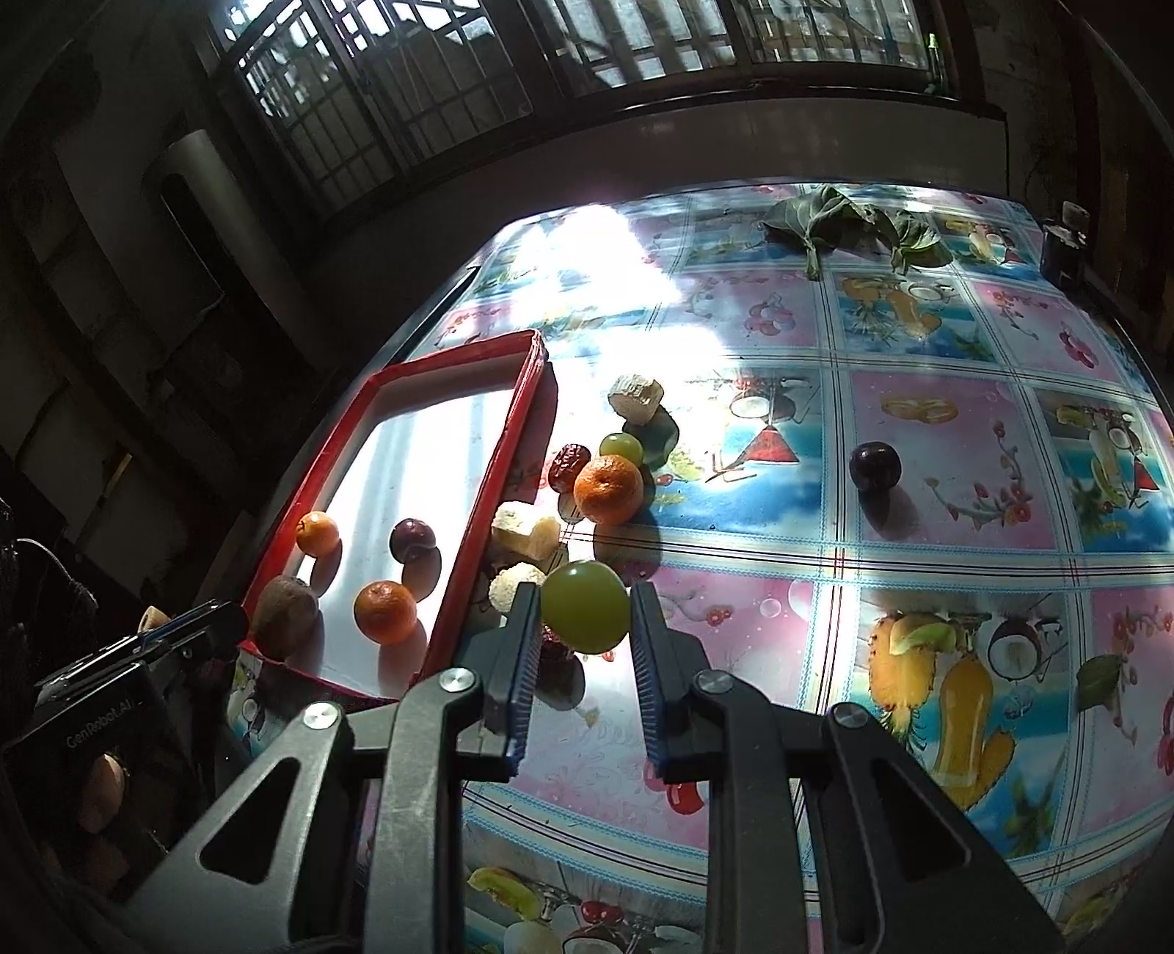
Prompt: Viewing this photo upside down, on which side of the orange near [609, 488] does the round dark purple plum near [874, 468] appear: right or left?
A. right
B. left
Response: B.

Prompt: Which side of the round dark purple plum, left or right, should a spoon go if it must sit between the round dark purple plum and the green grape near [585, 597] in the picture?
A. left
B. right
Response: A.

